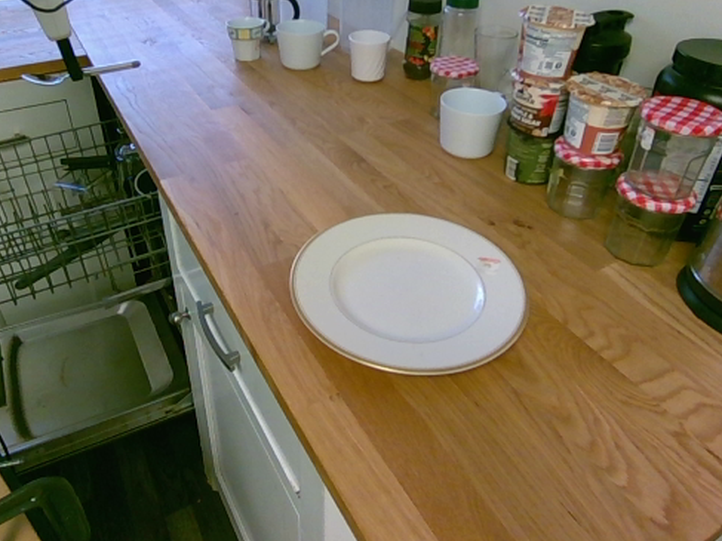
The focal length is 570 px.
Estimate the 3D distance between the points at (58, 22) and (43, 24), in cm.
2.1
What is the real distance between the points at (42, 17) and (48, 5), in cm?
2.0
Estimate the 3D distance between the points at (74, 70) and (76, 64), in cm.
1.2
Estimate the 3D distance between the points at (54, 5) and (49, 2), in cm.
0.7
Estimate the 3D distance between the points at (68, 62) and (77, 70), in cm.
2.0
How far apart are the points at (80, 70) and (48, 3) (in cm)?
16.2
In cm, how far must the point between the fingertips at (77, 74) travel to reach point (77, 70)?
1.7
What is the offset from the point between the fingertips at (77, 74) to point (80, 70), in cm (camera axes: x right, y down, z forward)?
1.0, -0.5, -1.2
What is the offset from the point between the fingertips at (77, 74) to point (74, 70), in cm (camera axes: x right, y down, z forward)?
0.2, -0.4, -1.7
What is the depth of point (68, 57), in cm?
95.7
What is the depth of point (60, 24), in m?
0.850
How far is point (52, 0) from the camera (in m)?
0.835
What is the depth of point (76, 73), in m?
0.980
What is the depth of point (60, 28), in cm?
85.3
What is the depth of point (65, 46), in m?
0.944
